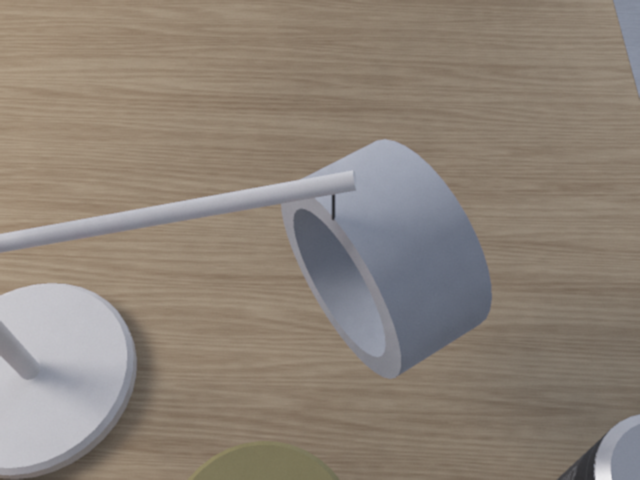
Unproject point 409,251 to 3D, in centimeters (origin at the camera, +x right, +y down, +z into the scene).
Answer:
(3.5, 0.5, 28.0)

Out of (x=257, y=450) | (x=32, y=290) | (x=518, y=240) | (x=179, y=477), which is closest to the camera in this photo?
(x=257, y=450)

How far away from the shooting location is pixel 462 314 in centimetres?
29.8

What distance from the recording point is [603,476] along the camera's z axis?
25.6 centimetres

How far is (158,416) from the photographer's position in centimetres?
40.5

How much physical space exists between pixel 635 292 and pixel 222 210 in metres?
0.297

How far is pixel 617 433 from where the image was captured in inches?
10.40

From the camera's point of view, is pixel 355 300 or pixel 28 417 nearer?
pixel 355 300

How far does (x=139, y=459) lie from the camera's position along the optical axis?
0.392 metres

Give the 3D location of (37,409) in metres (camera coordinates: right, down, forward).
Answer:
(-0.157, 0.094, 0.394)

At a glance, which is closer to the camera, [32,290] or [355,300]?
[355,300]

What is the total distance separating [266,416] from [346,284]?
99 millimetres

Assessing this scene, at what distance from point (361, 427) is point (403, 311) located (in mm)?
144

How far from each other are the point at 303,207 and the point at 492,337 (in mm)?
179

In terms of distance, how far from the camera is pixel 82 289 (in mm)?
436

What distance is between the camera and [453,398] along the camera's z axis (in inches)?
16.11

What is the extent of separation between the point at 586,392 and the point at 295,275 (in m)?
0.187

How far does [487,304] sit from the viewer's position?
30.4 centimetres

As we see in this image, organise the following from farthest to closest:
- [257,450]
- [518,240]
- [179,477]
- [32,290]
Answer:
[518,240] → [32,290] → [179,477] → [257,450]

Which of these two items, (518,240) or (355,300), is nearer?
(355,300)

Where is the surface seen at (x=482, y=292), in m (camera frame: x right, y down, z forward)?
(0.068, 0.022, 0.297)

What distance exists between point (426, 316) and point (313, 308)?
0.162 meters

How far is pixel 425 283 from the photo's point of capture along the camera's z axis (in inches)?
11.09
